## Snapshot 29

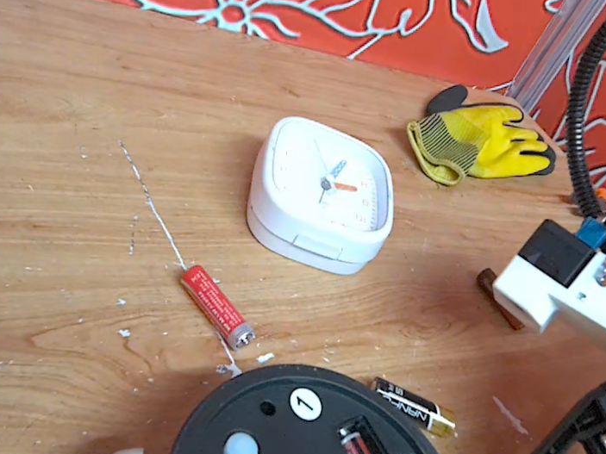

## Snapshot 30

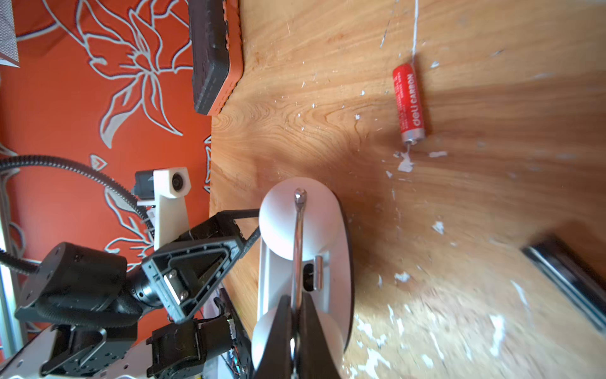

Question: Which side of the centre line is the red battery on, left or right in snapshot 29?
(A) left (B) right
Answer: (A) left

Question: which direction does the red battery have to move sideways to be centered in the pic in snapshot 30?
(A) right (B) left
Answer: (B) left

